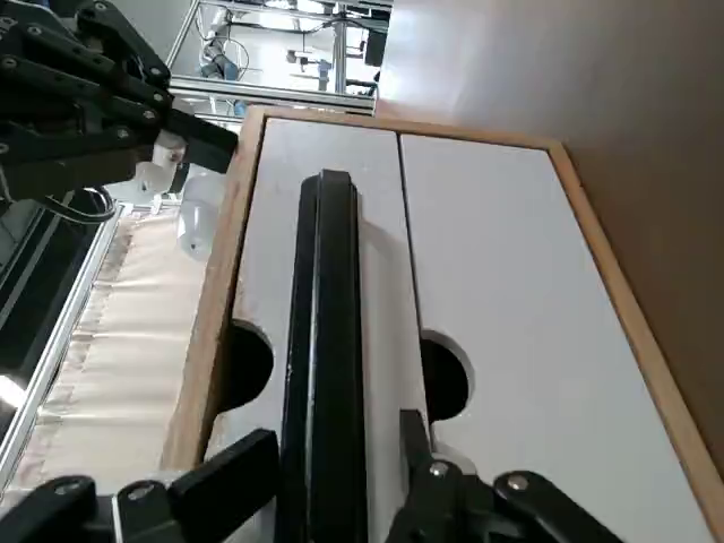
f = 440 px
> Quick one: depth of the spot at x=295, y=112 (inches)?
Close to 10.9 in.
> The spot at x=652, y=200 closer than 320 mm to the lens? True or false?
True.
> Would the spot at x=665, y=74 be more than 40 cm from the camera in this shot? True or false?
False.
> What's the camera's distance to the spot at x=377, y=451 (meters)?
The spot at x=377, y=451 sits about 0.154 m away.
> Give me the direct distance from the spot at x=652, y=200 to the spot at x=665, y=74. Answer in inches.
I get 2.4 in.
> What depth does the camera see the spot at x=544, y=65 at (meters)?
The spot at x=544, y=65 sits about 0.331 m away.
